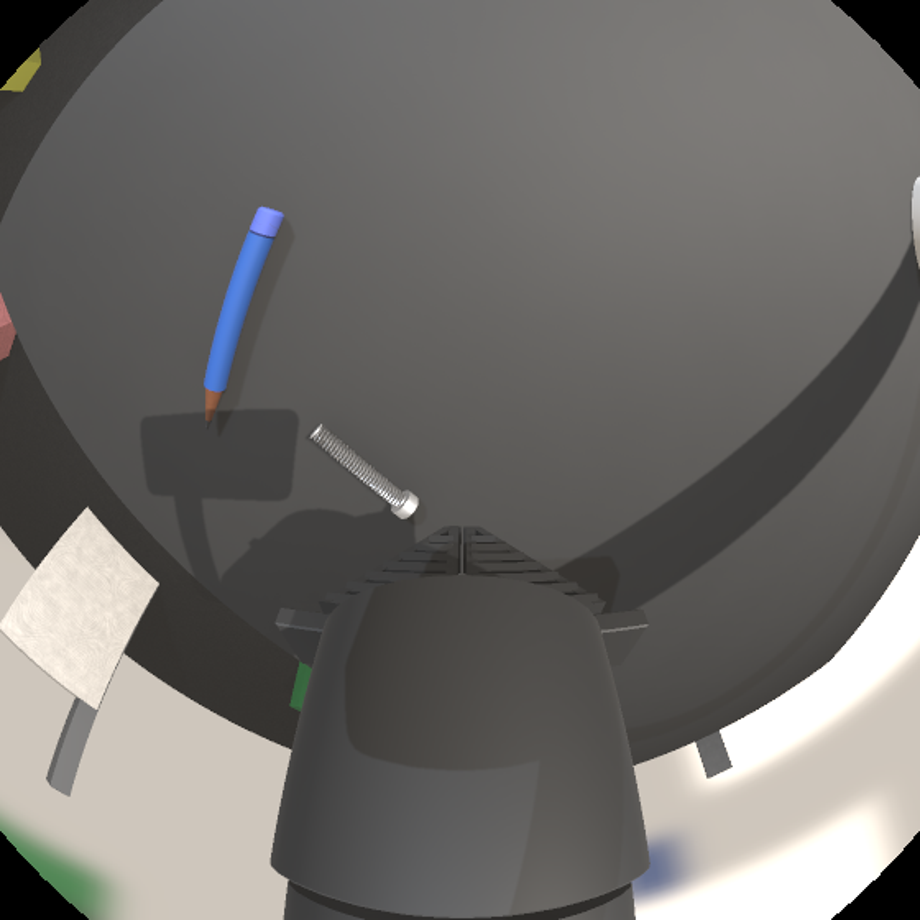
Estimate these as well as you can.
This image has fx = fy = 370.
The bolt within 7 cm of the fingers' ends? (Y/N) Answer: Y
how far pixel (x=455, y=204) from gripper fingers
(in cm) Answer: 11.7 cm
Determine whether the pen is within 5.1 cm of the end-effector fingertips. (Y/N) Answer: N
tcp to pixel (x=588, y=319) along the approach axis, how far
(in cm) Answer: 4.4 cm
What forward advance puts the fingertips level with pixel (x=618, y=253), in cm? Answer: 4.4 cm
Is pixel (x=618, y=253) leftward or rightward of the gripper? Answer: right
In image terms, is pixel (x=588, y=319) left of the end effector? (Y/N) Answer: N
